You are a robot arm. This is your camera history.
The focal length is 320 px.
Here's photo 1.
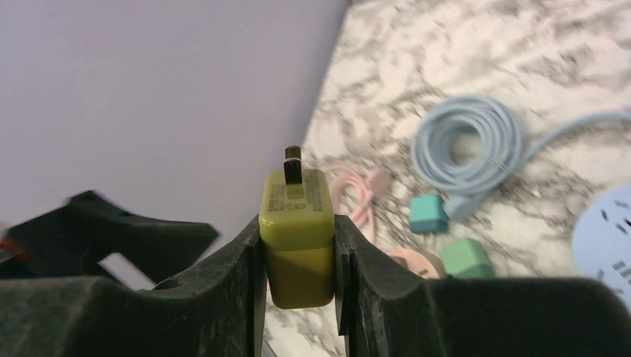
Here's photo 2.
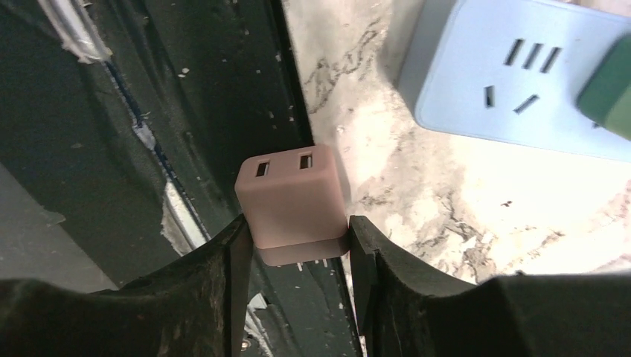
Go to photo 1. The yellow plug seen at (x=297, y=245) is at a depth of 0.11 m.
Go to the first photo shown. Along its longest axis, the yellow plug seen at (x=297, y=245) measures 0.06 m.
